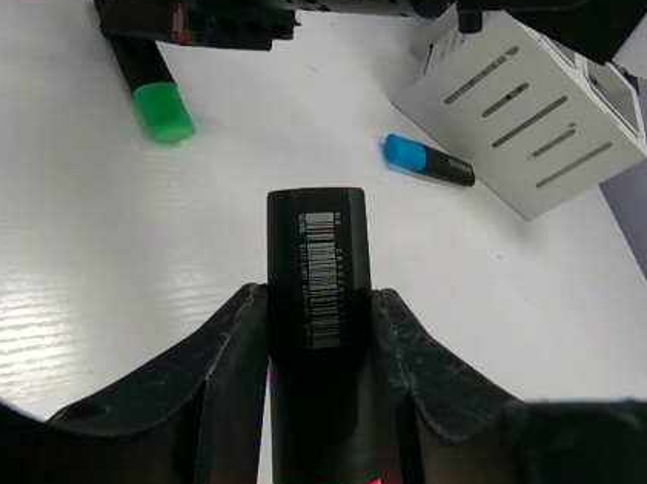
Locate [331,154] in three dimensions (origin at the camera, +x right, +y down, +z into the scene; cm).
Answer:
(0.6, -6.5, 44.3)

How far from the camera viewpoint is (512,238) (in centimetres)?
55.6

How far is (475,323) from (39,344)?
1.023 feet

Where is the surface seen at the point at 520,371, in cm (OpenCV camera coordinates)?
(15.5, 10.1, 46.8)

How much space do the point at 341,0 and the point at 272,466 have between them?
0.740 ft

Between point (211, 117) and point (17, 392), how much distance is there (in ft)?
0.665

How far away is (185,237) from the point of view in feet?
1.081

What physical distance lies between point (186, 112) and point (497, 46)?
0.257 m

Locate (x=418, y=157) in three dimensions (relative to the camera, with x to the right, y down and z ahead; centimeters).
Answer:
(7.8, -6.9, 48.8)

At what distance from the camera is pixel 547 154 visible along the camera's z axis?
525 mm

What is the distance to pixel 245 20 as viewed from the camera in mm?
308

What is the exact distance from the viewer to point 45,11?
13.37 inches

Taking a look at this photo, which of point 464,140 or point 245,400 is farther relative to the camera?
point 464,140

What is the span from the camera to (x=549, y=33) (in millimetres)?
226

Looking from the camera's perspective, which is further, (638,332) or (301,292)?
(638,332)

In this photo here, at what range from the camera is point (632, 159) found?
0.509 m

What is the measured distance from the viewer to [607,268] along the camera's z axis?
667mm

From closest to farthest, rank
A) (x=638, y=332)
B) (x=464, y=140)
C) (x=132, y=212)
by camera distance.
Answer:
(x=132, y=212), (x=464, y=140), (x=638, y=332)

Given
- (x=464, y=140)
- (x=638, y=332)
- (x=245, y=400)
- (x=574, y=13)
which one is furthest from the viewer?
(x=638, y=332)

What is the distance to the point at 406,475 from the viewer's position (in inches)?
1.25

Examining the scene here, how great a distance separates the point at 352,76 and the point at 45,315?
33.3 centimetres

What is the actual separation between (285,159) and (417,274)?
0.128 metres

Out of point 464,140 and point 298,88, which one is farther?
point 464,140
